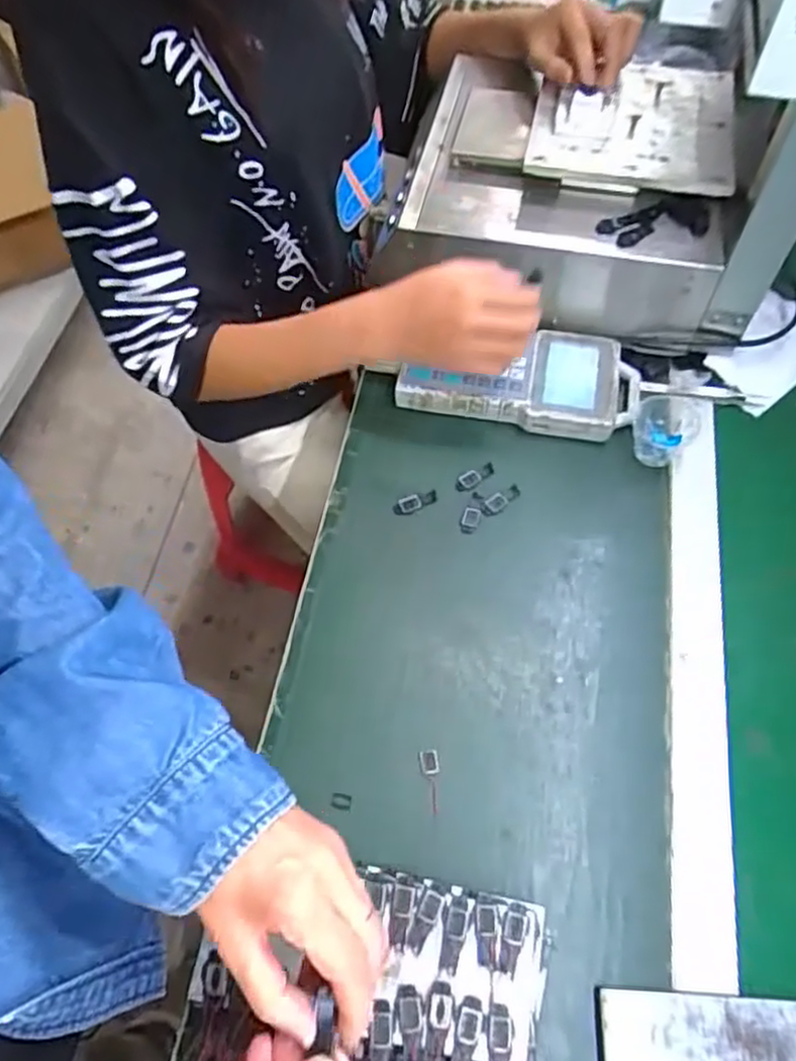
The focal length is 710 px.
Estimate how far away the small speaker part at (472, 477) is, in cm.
64.4
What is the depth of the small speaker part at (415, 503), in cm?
63.3
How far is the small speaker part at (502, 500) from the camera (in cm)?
63.1
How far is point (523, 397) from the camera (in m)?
0.665
